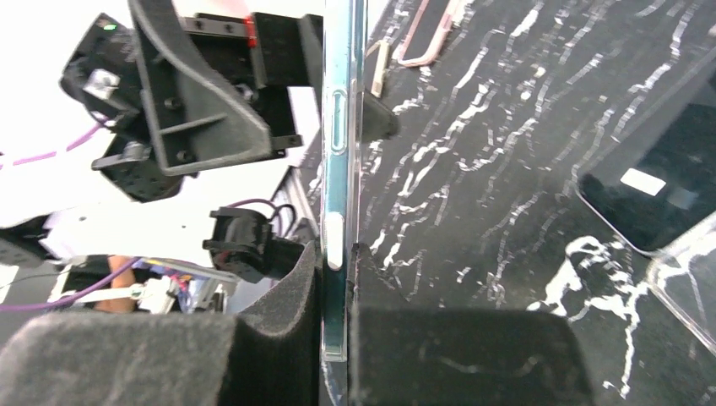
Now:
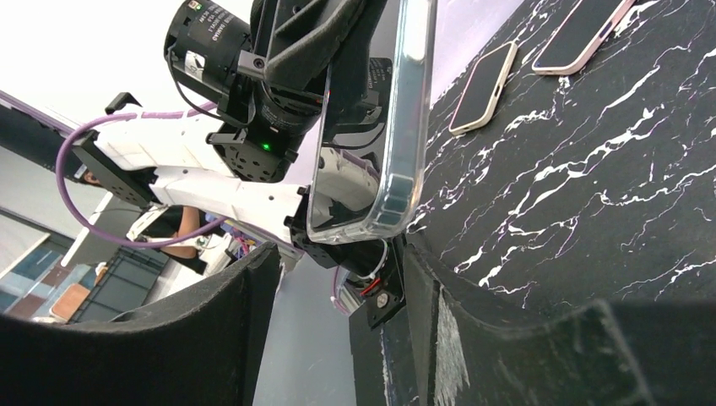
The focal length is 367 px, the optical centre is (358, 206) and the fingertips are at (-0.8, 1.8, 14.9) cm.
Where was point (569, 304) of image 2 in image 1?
[450, 262]
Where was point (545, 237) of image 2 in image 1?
[428, 209]
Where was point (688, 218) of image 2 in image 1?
[516, 170]
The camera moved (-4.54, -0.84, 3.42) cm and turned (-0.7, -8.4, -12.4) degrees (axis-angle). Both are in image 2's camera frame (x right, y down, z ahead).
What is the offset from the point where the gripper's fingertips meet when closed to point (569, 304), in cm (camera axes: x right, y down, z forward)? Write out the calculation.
Match in image 1: (450, 262)
Lens distortion: small
Corrected for the turn = (450, 262) rotated by (0.7, 8.4, 12.4) degrees = (494, 285)
Parallax in x = 494 − 569 = -75 px
Pixels from centre = 494 − 358 = 136 px
Depth = (focal length × move right − pixels from centre × move ahead) / parallax = (367 × (-4.54) − 136 × 3.42) / (-75) = (-1666.18 − 465.12) / (-75) = -2131.3 / (-75) = 28.4 cm
Right of the camera ≈ 16.5 cm
Down from the camera ≈ 7.7 cm
From the fingertips = (right, down, depth) − fingertips = (16.5, 7.7, 28.4) − (-0.8, 1.8, 14.9) = (17.3, 5.9, 13.5) cm
If I closed now, would that point be between the fingertips? no
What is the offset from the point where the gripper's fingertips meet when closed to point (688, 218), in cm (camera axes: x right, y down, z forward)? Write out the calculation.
Match in image 1: (516, 170)
Lens distortion: small
Corrected for the turn = (516, 170) rotated by (0.7, 8.4, 12.4) degrees = (589, 206)
Parallax in x = 589 − 688 = -99 px
Pixels from centre = 589 − 358 = 231 px
Depth = (focal length × move right − pixels from centre × move ahead) / parallax = (367 × (-4.54) − 231 × 3.42) / (-99) = (-1666.18 − 790.02) / (-99) = -2456.2 / (-99) = 24.8 cm
Right of the camera ≈ 22.6 cm
Down from the camera ≈ 0.8 cm
From the fingertips = (right, down, depth) − fingertips = (22.6, 0.8, 24.8) − (-0.8, 1.8, 14.9) = (23.4, -1.0, 9.9) cm
If I closed now, would that point be between the fingertips? no
